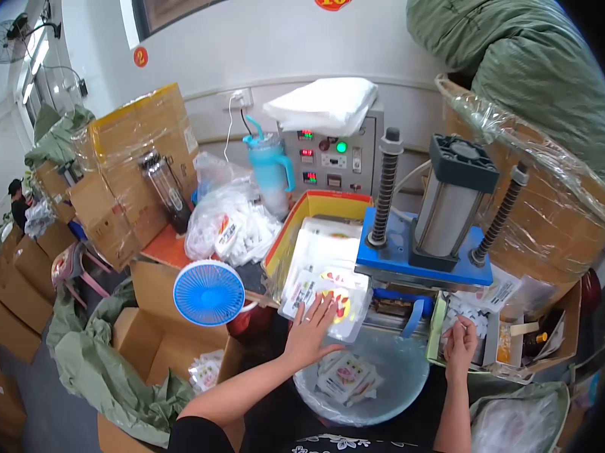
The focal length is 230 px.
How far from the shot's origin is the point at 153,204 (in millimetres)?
697

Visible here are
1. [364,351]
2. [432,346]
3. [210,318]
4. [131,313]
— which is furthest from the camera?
[131,313]

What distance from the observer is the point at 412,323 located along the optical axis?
1.446 ft

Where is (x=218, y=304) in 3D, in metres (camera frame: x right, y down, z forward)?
(-0.192, 0.181, 0.489)

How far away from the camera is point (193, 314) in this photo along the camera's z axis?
0.47 metres

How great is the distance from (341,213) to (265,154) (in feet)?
0.94

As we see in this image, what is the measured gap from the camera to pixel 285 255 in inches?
23.87

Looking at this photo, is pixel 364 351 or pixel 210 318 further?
pixel 364 351

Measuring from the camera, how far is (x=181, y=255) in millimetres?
693

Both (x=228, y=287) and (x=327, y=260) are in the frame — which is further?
(x=327, y=260)

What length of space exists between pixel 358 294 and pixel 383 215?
25.0 centimetres

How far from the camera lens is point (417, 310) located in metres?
0.43

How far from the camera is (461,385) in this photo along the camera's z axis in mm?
282

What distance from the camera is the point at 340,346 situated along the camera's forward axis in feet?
1.49

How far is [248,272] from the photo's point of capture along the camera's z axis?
2.024 feet

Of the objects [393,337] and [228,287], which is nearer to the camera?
[228,287]

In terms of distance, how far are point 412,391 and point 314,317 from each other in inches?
14.20

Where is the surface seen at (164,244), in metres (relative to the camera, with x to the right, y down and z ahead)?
(-0.500, 0.067, 0.736)

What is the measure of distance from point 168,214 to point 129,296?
0.82 metres

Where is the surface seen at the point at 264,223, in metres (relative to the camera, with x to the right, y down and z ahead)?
(-0.112, -0.010, 0.687)

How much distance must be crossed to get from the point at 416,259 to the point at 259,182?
53.7 centimetres

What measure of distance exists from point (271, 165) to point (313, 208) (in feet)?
0.62

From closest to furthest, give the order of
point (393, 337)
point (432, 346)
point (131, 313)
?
point (432, 346)
point (393, 337)
point (131, 313)
